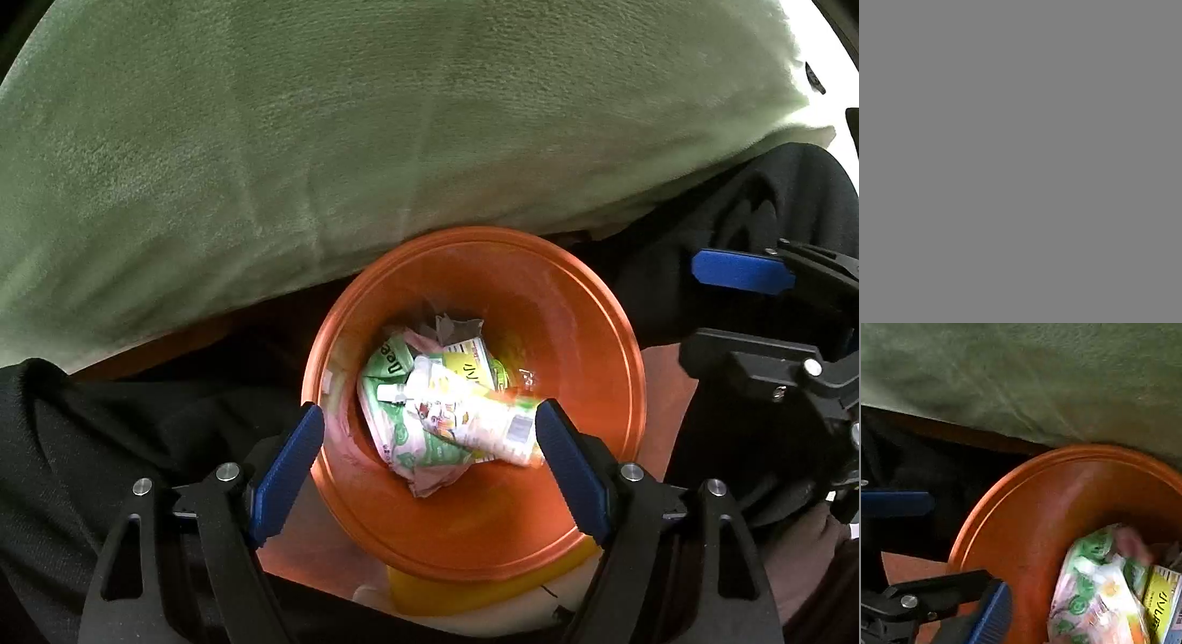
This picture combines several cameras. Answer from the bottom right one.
> Is the camera more than 46 cm away from the spot at pixel (1053, 423)? Write 1 for yes and 0 for no.
0
> Let me know the depth of the spot at pixel (1167, 447). Report lengths in centimeters.
Approximately 17.8 cm.
> What's the z-distance of the orange bin located at (1020, 533) from the camera in centimeters?
Approximately 31.0 cm.
